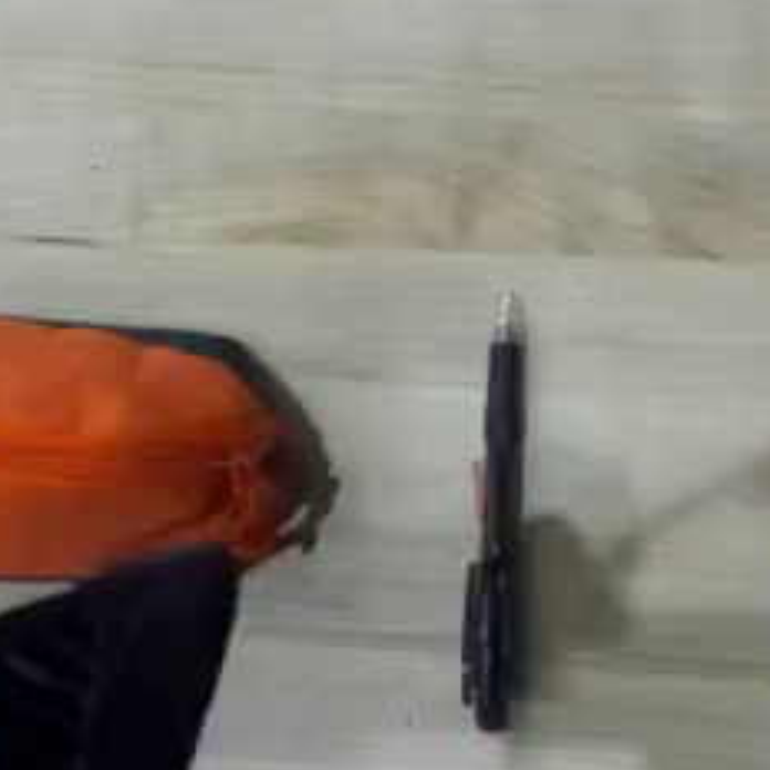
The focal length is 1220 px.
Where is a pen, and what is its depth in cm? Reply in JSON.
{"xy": [492, 579], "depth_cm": 39.8}
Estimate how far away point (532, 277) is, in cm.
40.8
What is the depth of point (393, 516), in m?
0.41
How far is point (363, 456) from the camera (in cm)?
41.4
